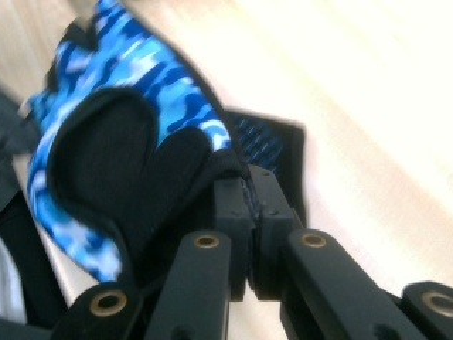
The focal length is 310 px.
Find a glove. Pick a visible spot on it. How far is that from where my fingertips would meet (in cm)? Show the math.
Where the fingertips would meet: pixel (236, 187), depth ~ 11.2 cm
Glove: pixel (133, 152), depth ~ 9.6 cm
Ahead = object depth - fingertip depth = 9.6 - 11.2 = -1.6 cm
Right of the fingertips ~ -3.3 cm
Down from the fingertips ~ -1.2 cm
Straight-line distance = sqrt(ahead**2 + right**2 + down**2) = sqrt((-1.6)**2 + (-3.3)**2 + (-1.2)**2) = 3.9 cm
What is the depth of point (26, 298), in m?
0.240
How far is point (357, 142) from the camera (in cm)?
18.2
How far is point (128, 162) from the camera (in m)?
0.096
